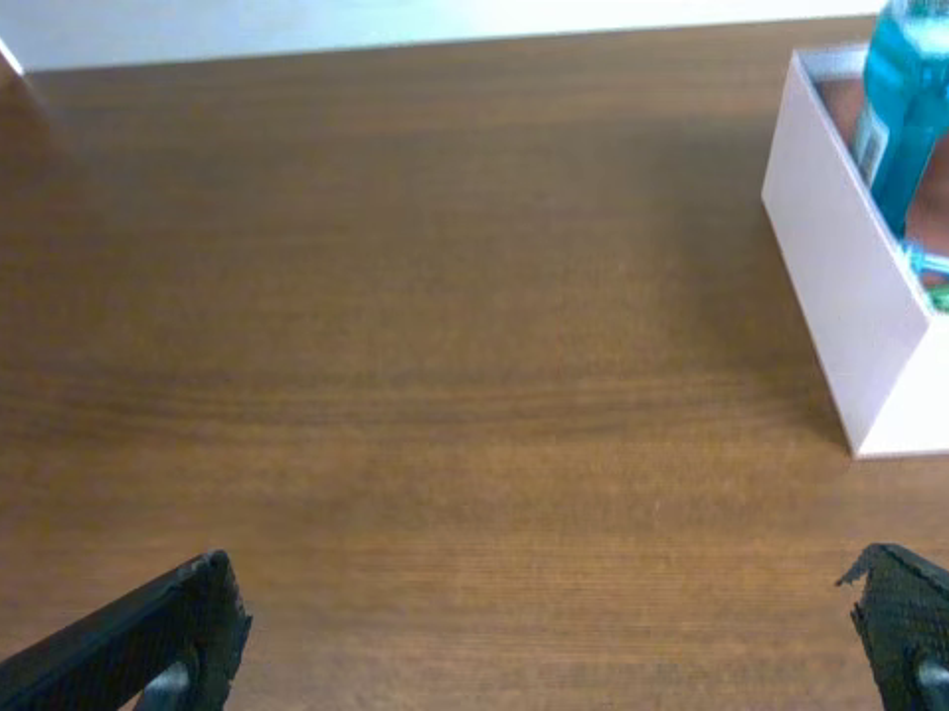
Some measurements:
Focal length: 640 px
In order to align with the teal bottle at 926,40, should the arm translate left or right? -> right
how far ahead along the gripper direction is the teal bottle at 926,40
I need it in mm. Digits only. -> 212
